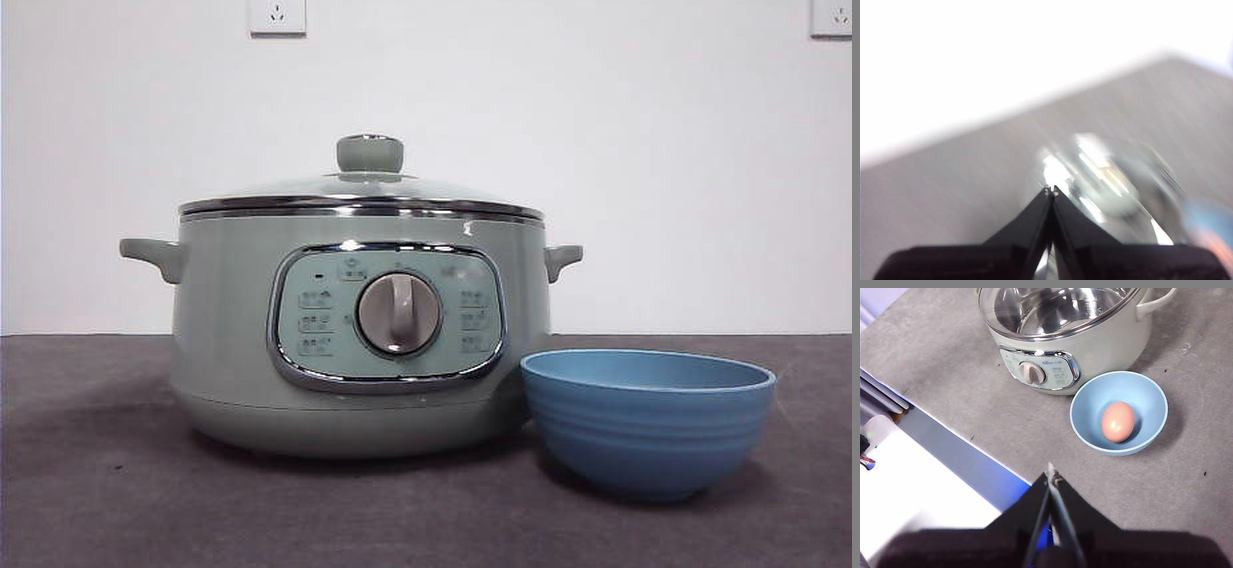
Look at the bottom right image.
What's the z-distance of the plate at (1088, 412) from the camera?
37.9 centimeters

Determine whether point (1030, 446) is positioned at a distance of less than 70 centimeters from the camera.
Yes

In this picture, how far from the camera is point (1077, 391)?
36.4 centimeters

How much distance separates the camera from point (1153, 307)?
31.7 centimeters

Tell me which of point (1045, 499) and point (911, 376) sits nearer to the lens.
Point (1045, 499)

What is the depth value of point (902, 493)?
43.2 centimeters

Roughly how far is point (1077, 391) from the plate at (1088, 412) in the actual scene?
3.6 centimeters

